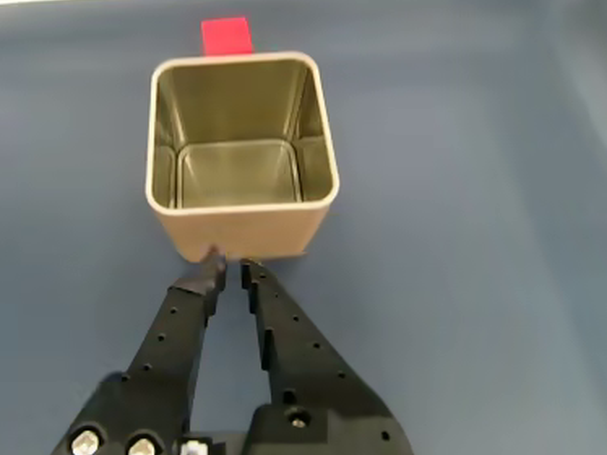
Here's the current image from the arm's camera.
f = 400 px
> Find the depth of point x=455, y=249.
9 inches
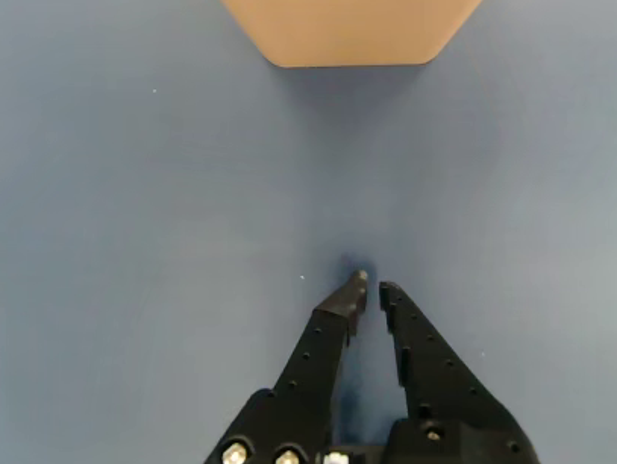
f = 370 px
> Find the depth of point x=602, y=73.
5 inches
